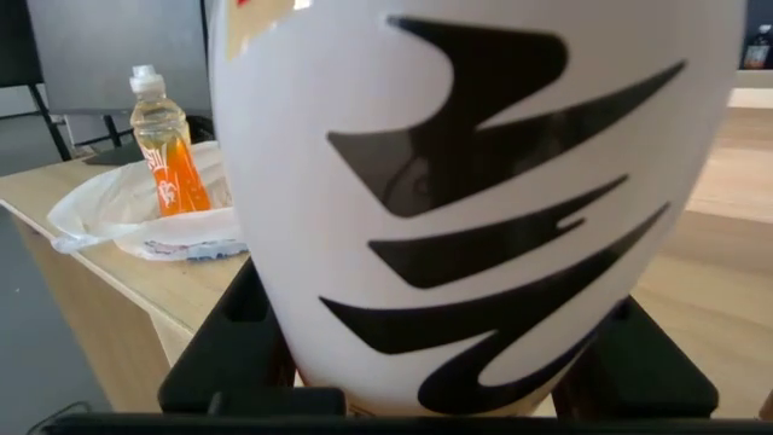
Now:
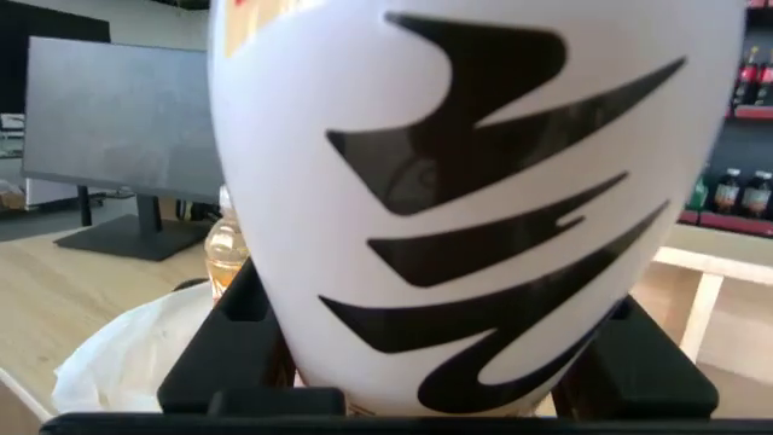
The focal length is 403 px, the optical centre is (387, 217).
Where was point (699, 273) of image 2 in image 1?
hidden
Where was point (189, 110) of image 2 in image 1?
[161, 38]
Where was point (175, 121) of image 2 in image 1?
[153, 50]
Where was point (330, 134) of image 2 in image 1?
moved
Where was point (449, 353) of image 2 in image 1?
moved
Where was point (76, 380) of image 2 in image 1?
[64, 211]
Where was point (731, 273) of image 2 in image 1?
hidden
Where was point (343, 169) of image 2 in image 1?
moved
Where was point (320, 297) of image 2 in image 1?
on the gripper
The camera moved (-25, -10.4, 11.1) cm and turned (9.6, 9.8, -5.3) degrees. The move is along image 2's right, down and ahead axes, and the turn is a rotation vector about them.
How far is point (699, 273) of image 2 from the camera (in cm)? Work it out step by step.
In image 1: hidden, so can't triangulate
Depth by eye ≈ 45.2 cm
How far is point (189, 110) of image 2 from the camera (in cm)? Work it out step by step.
In image 1: (161, 38)
Lens distortion: small
Without the rotation = (161, 38) rotated by (-9.6, -9.8, 5.3) degrees = (96, 75)
Parallax in x = 96 − 189 = -93 px
Pixels from centre = 96 − 387 = -291 px
Depth = (focal length × move right − pixels from centre × move ahead) ÷ parallax = (403 × (-25) − (-291) × 11.1) ÷ (-93) = (-10075 − (-3230.1)) ÷ (-93) = -6844.9 ÷ (-93) = 73.6 cm
